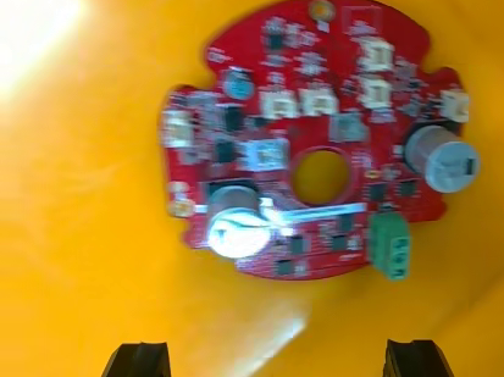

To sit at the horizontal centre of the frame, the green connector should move left.
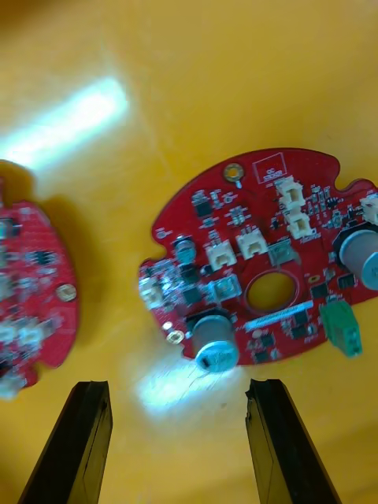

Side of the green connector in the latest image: right.
